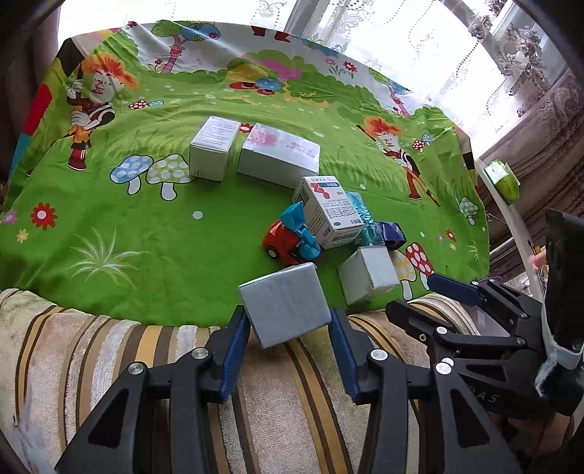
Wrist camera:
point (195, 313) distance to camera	0.159 m
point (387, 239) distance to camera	0.235 m
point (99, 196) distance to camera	0.161 m
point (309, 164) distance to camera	0.235 m
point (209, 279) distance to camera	0.176 m
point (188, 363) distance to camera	0.069 m
